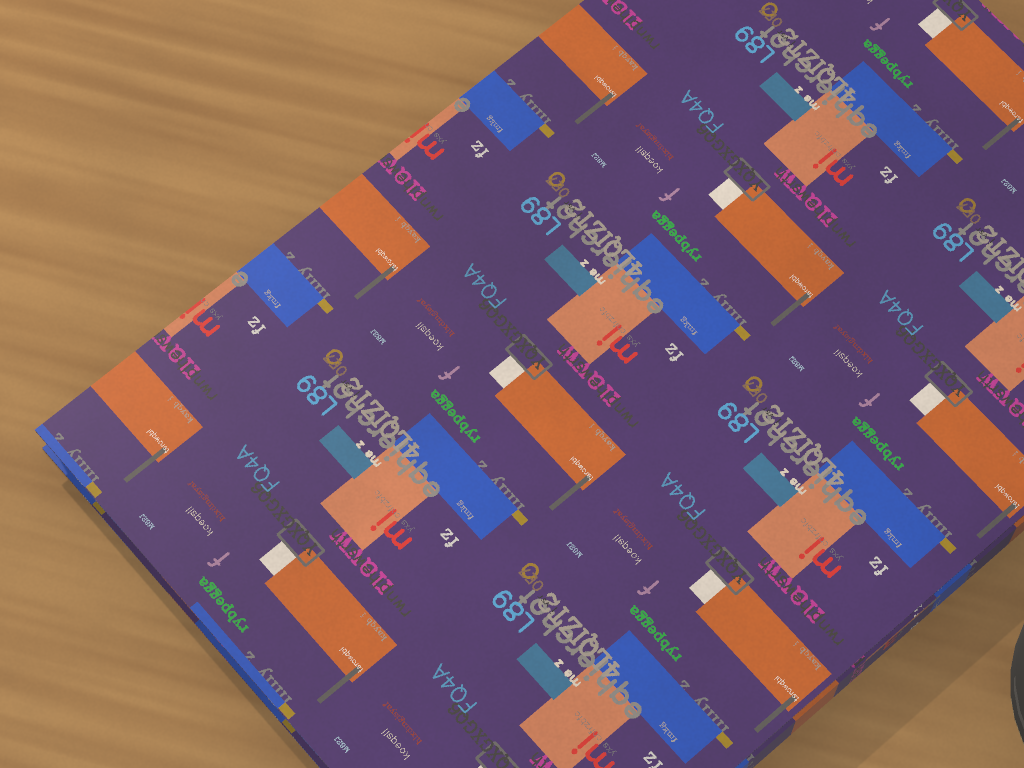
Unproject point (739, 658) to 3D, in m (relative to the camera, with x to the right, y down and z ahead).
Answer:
(0.051, 0.062, 0.692)

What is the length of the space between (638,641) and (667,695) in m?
0.014

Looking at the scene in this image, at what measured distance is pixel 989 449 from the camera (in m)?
0.710

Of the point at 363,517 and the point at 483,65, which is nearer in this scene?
the point at 363,517

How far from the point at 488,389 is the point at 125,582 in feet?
0.311

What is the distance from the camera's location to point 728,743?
68.5cm

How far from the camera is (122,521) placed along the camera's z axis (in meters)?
0.703

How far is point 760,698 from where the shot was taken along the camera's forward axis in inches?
27.12

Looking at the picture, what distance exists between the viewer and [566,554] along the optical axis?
70.1 centimetres

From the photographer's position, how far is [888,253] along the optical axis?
72.7 centimetres

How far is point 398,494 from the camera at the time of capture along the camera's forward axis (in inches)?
27.77

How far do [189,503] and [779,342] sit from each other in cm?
14.2

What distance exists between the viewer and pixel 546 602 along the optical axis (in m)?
0.697

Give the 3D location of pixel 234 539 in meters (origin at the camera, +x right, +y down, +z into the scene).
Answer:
(-0.063, 0.035, 0.701)

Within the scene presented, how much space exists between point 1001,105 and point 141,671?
0.801 feet

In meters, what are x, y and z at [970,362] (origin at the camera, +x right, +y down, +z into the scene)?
(0.107, -0.005, 0.718)

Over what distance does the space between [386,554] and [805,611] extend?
0.096 metres

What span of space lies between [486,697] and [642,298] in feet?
0.337

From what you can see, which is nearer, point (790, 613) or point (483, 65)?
point (790, 613)

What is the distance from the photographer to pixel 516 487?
70.6 centimetres
